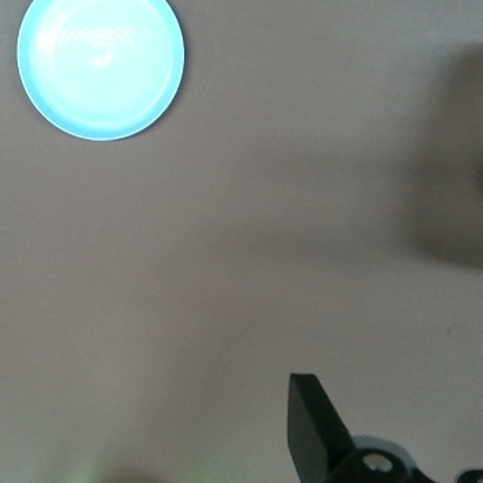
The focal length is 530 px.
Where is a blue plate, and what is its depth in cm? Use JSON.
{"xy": [101, 48], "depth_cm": 58.4}
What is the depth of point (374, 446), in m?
0.108
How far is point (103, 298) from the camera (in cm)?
65.9
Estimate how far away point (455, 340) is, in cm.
65.3
